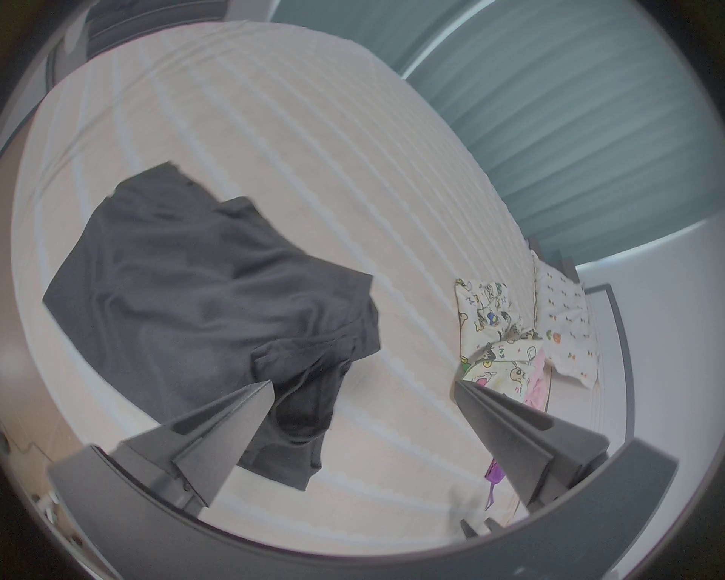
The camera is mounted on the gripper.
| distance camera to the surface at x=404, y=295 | 27.8 cm |
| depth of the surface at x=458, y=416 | 28.9 cm |
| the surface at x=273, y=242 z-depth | 18.4 cm |
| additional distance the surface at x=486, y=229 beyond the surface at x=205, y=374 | 43.8 cm |
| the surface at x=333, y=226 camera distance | 24.1 cm |
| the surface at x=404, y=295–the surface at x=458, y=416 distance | 24.4 cm |
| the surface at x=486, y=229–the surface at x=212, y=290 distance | 70.9 cm |
